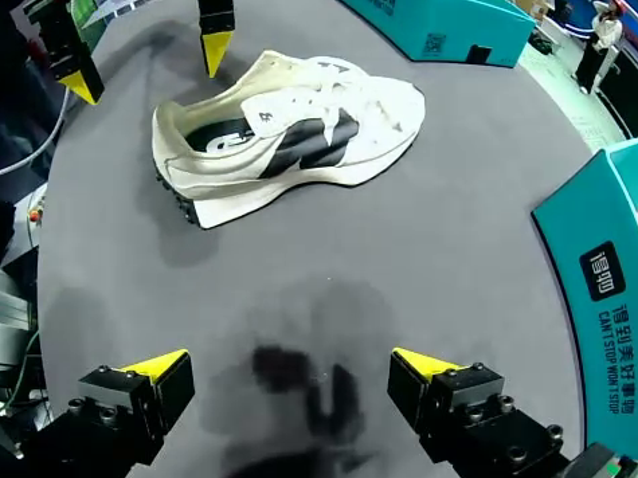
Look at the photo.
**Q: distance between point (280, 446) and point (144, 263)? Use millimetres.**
around 217 millimetres

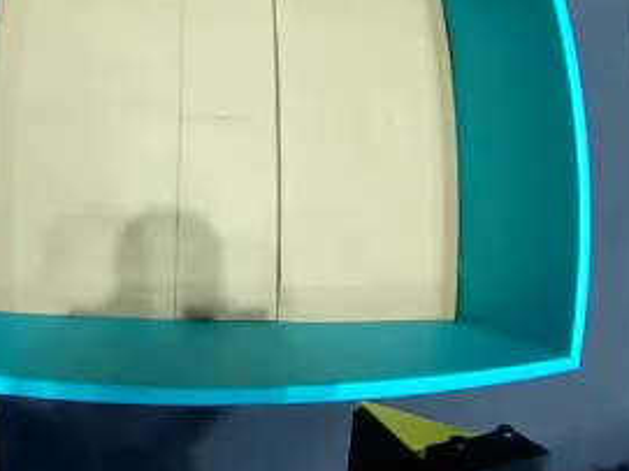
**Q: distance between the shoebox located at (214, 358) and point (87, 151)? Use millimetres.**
around 168 millimetres

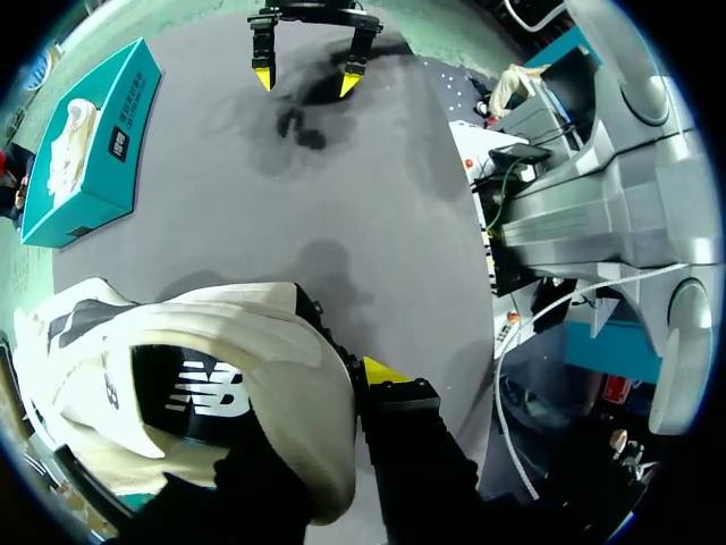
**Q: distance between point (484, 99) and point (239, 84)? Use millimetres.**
around 1938 millimetres

